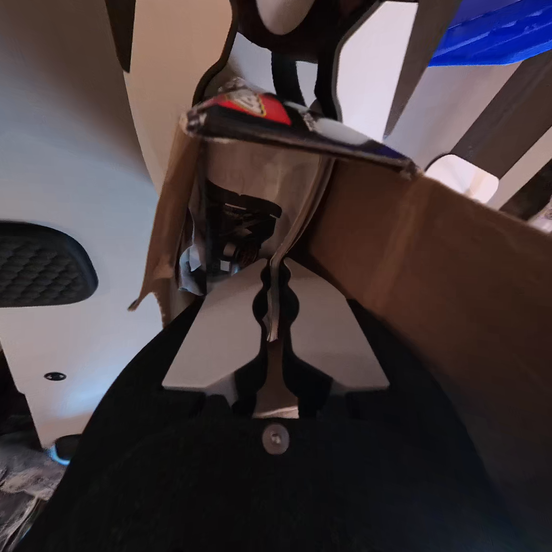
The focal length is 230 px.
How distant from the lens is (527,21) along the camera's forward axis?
173 mm

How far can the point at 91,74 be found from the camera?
0.699 feet

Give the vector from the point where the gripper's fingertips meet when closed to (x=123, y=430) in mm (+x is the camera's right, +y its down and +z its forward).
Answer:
(-36, 44, -90)

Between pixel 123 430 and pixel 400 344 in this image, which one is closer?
pixel 123 430

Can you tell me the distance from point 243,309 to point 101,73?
10.96 inches

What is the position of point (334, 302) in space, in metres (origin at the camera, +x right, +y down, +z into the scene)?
(0.024, 0.011, 0.094)

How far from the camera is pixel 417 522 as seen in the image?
1.54 inches

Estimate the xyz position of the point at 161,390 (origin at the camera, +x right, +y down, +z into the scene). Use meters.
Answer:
(-0.031, 0.031, 0.063)

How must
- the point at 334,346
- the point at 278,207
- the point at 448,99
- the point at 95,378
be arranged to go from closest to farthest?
1. the point at 334,346
2. the point at 278,207
3. the point at 448,99
4. the point at 95,378

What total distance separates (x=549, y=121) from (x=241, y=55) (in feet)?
1.498

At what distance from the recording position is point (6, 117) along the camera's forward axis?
8.61 inches

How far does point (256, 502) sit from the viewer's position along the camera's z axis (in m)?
0.041

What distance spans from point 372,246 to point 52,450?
3.586 feet

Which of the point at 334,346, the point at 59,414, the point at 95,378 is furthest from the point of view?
the point at 59,414

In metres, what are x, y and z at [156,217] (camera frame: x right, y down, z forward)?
(-0.034, -0.017, 0.065)

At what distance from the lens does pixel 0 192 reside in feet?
0.835

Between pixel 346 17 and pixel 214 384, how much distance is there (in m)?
0.131

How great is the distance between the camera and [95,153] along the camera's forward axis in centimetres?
25.1

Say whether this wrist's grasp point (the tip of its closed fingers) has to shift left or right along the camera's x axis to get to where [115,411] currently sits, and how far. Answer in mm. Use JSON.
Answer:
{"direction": "left", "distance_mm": 40}

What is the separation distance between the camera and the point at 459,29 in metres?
0.201

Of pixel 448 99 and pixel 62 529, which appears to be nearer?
pixel 62 529

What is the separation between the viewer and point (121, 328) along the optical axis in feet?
1.397

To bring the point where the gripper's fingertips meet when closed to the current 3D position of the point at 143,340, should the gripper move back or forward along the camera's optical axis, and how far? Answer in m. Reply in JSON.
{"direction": "forward", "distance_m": 0.318}

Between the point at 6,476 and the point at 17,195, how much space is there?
2.700 ft

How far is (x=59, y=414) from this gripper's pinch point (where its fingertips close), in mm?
780

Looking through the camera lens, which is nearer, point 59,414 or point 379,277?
point 379,277

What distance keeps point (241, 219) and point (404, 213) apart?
0.239 ft
